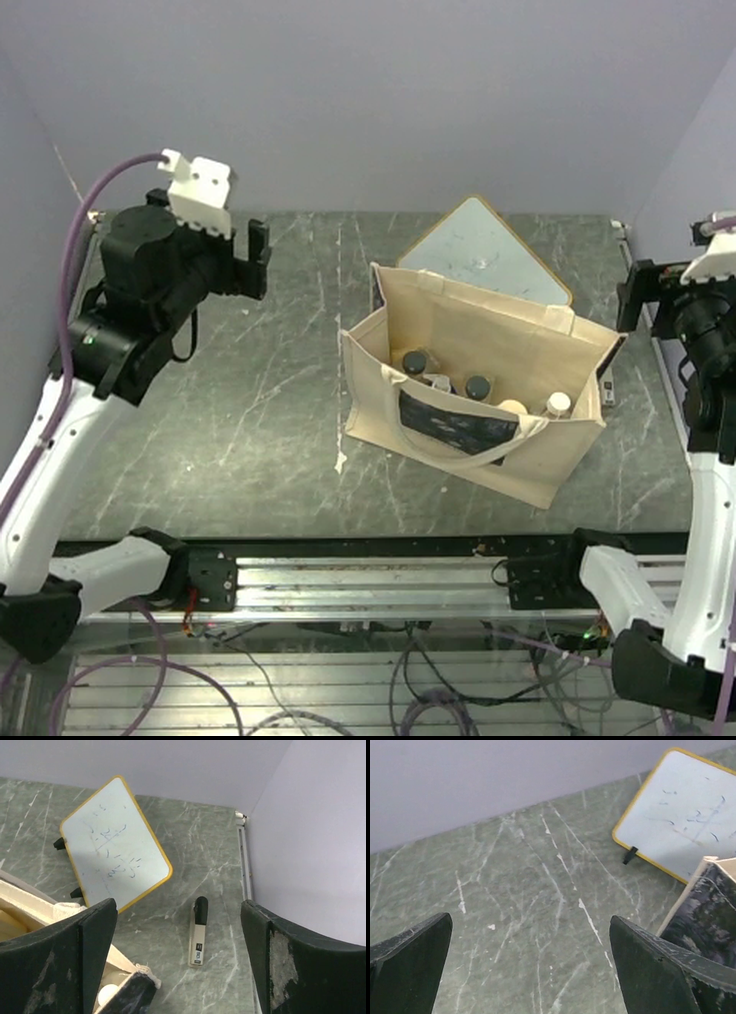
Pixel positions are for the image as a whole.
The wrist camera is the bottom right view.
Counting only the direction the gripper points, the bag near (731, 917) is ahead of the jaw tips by 7.1 centimeters.
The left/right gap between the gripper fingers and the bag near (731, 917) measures 18.6 centimeters right.
